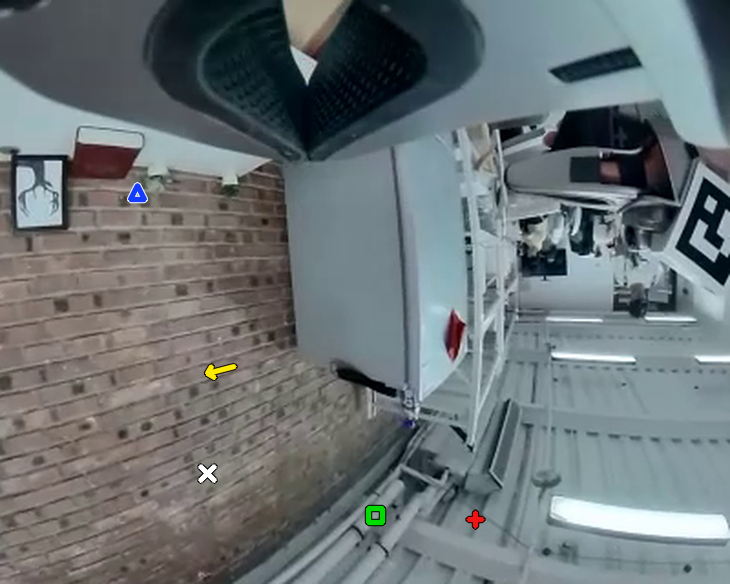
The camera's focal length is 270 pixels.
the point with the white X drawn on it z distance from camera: 796 mm
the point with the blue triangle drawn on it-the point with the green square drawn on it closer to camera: the point with the blue triangle drawn on it
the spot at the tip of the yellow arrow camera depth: 823 mm
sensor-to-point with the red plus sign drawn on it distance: 1631 mm
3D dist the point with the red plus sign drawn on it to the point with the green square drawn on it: 877 mm
